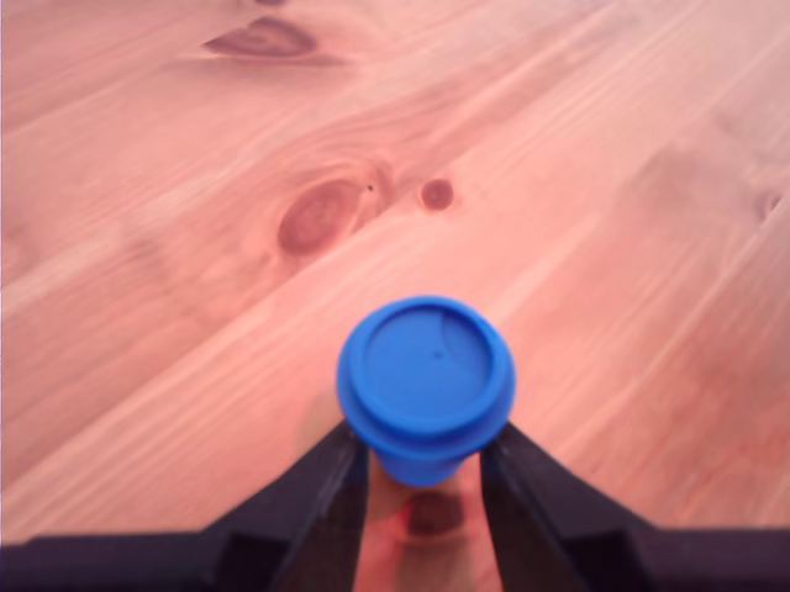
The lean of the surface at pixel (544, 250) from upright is 90 degrees.
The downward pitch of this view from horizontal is 61 degrees.
